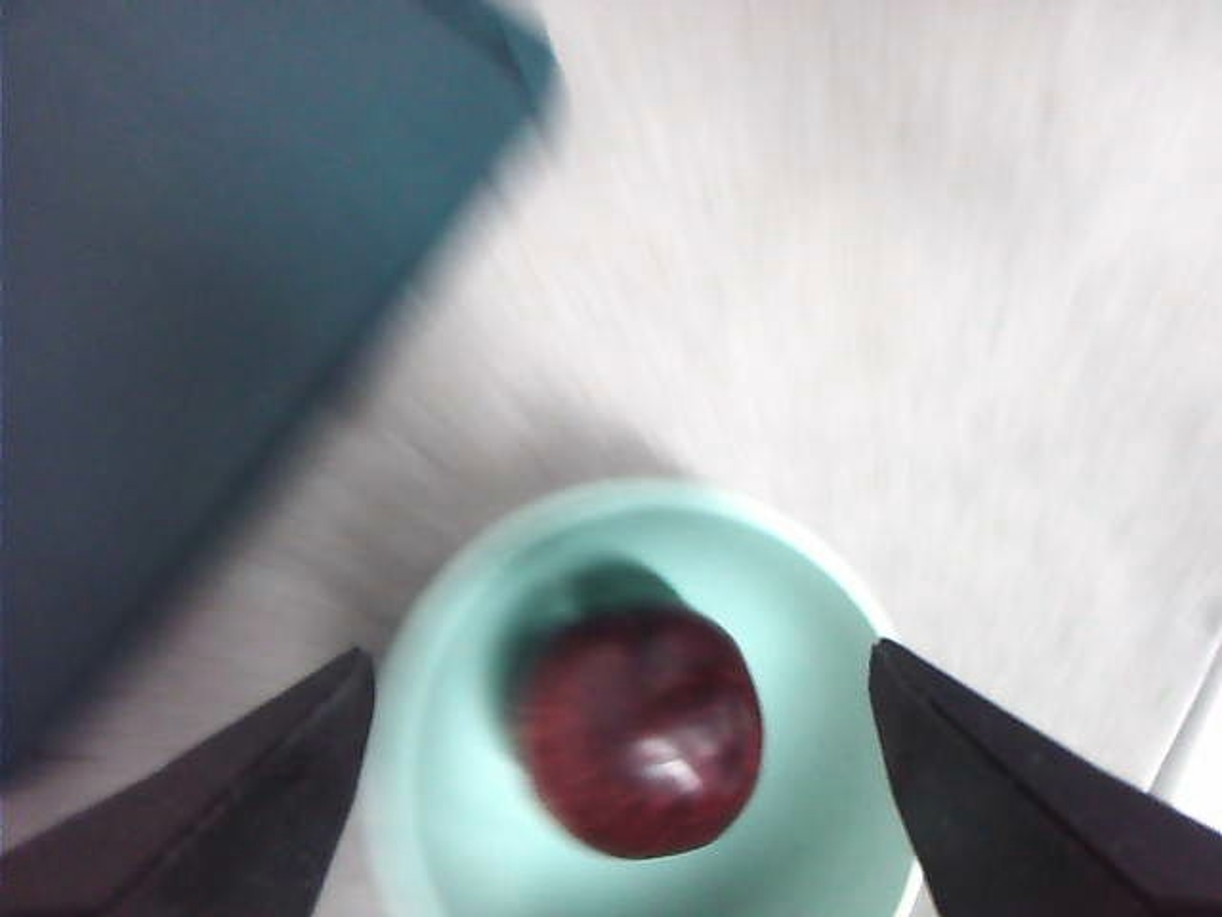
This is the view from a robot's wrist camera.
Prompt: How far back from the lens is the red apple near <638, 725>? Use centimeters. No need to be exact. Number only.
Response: 18

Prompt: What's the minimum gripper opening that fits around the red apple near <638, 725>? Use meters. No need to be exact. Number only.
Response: 0.05

